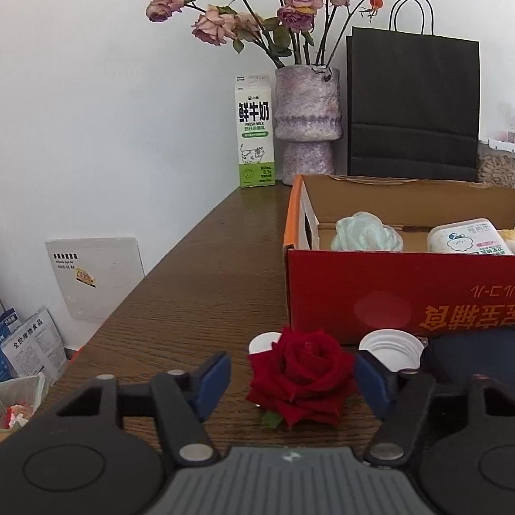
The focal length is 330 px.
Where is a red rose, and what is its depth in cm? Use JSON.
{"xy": [301, 380], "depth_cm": 15.2}
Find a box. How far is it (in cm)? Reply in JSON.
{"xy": [347, 295], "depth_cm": 19.3}
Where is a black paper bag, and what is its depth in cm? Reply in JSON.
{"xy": [412, 86], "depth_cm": 50.3}
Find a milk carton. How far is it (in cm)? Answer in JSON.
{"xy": [252, 90], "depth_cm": 55.6}
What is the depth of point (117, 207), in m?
0.815
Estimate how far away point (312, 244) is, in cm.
31.0
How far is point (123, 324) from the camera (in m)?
0.244
